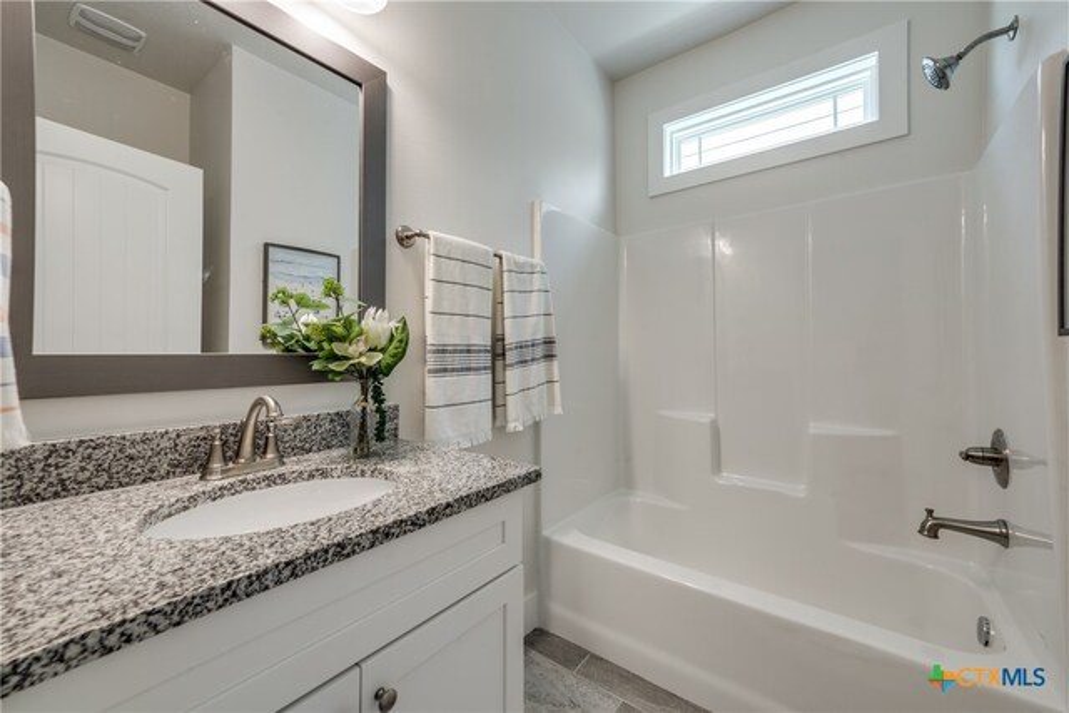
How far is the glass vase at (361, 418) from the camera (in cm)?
104.8
